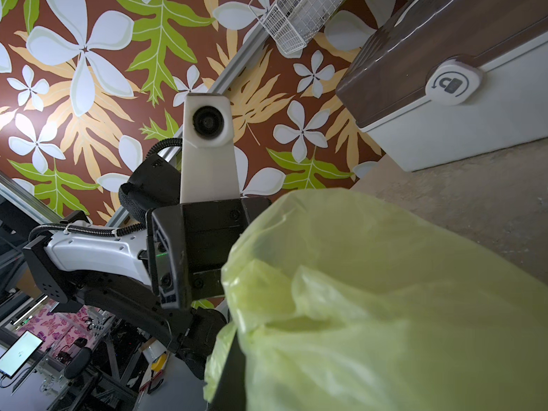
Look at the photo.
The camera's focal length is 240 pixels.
To bring the jaws onto the brown lid vertically in the wrist view, the gripper should travel 13cm up.
The along-axis distance from the fingertips to the brown lid works out to 26cm.
In the left-right direction, the brown lid is displaced from the claw by 24cm right.
